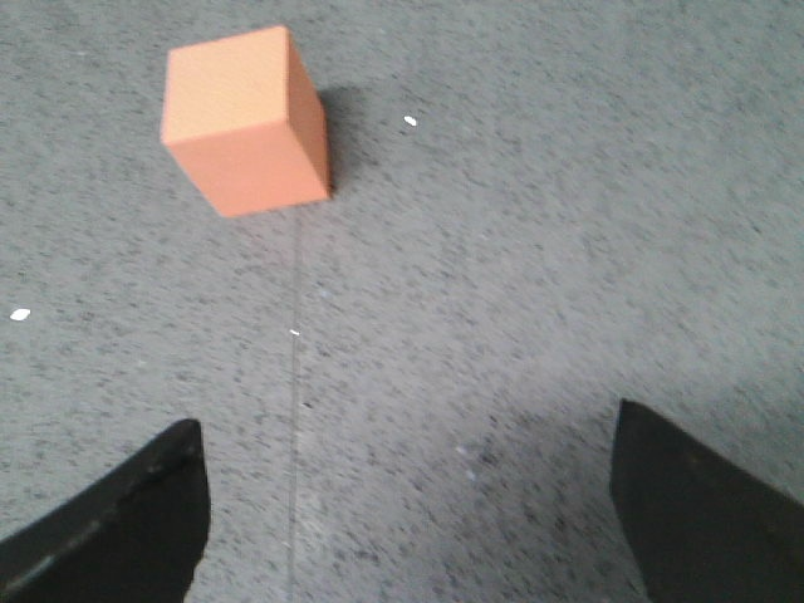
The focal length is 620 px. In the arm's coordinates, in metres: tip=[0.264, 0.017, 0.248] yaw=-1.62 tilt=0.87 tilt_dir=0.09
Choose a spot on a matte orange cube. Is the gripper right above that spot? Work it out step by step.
Matte orange cube: pixel (244, 122)
Spot straight below the gripper: (477, 544)
Offset right in the image ≈ -0.087 m
Offset up in the image ≈ 0.172 m
Image right, in the arm's axes = (cos(yaw), sin(yaw)) = (cos(-1.62), sin(-1.62)) = (-0.049, -0.999)
Image up, in the arm's axes = (-sin(yaw), cos(yaw)) = (0.999, -0.049)
Move = offset right * image right + offset up * image up = -0.087 * (-0.049, -0.999) + 0.172 * (0.999, -0.049) = (0.176, 0.078) m
Goal = tip + move = (0.264, 0.017) + (0.176, 0.078) = (0.440, 0.095) m
Distance to move = sqrt(0.176^2 + 0.078^2) = 0.193 m
Lined up (within 0.02 m)? 0.193 >= 0.02, so no
